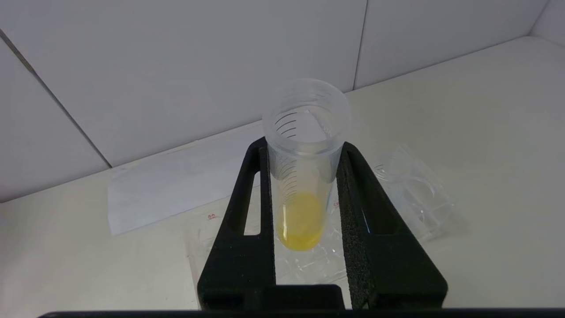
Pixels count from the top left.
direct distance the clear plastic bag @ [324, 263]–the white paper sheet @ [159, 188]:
22.8 cm
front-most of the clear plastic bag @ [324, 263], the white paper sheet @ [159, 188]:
the clear plastic bag
